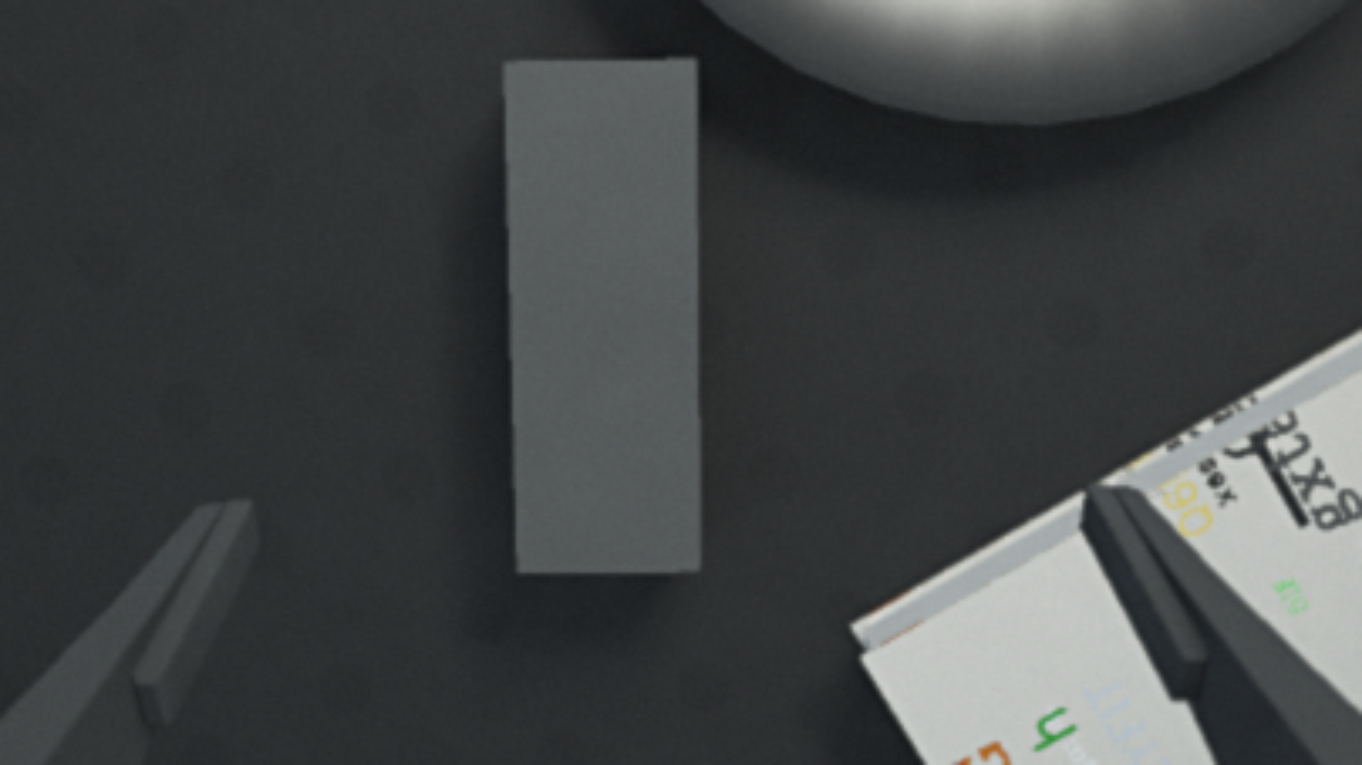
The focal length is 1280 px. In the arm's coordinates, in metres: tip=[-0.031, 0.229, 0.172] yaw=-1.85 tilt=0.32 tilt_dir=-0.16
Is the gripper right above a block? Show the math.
Block: at (605, 315)
Where the gripper would land: (693, 344)
Error right in the picture ≈ -0.015 m
Error up in the picture ≈ 0.005 m
Picture right, in the arm's axes = (cos(yaw), sin(yaw)) = (cos(-1.85), sin(-1.85)) = (-0.276, -0.961)
Picture up, in the arm's axes = (-sin(yaw), cos(yaw)) = (0.961, -0.276)
Move = error right × picture right + error up × picture up = -0.015 × (-0.276, -0.961) + 0.005 × (0.961, -0.276) = (0.009, 0.013) m
Target = tip + move = (-0.031, 0.229) + (0.009, 0.013) = (-0.022, 0.242) m
Length of the move = √(0.009² + 0.013²) = 0.016 m
Lined up (within 0.02 m)? 0.016 < 0.02, so yes
